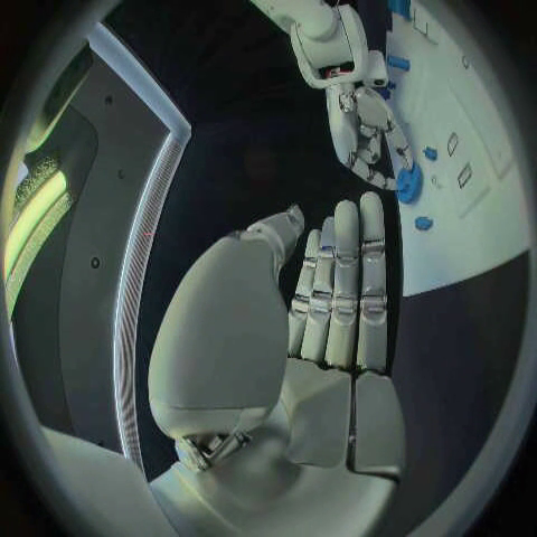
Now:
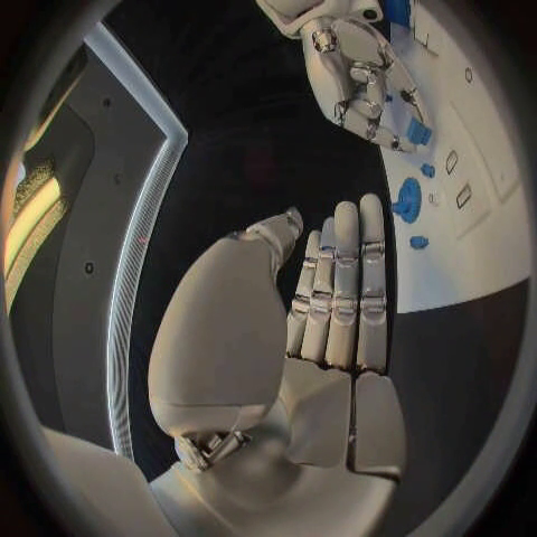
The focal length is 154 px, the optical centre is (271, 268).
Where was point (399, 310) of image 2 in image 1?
[405, 293]
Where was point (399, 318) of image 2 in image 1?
[405, 301]
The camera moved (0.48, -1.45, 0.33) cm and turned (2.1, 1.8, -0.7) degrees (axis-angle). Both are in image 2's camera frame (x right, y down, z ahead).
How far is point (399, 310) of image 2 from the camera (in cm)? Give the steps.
Same point in image 1: (405, 293)
Lens distortion: too large to triangulate
Depth by eye: about 21.8 cm
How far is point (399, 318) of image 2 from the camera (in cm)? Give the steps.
Same point in image 1: (405, 301)
Lens distortion: too large to triangulate
Depth by eye: about 21.6 cm
